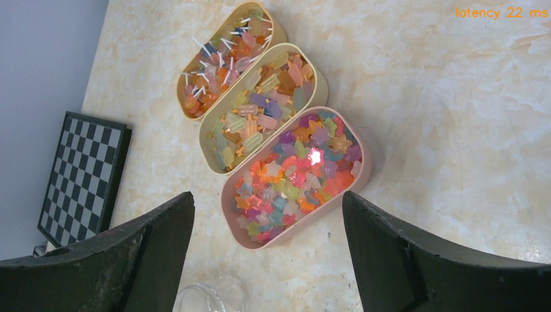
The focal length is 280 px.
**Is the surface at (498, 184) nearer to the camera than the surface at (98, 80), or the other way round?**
surface at (498, 184)

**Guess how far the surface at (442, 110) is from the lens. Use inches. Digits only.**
10.9

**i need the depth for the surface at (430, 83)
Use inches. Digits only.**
11.3

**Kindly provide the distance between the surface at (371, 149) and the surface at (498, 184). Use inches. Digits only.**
4.6

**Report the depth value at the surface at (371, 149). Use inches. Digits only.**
12.2

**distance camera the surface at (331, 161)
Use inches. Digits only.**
11.9

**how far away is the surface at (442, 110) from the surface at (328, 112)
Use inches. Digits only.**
4.4

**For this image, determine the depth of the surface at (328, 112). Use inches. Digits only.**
11.9

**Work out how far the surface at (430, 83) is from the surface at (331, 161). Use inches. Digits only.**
5.1

